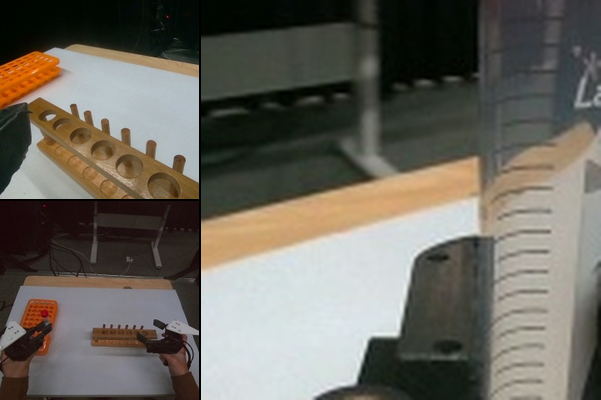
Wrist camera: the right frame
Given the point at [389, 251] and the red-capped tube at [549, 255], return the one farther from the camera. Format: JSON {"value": "point at [389, 251]"}
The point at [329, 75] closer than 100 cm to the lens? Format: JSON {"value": false}
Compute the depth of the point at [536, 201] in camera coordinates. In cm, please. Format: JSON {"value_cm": 7.9}
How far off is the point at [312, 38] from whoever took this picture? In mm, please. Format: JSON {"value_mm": 1926}
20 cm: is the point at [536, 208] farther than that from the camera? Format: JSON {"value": false}
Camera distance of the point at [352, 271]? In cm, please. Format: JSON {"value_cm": 47.7}
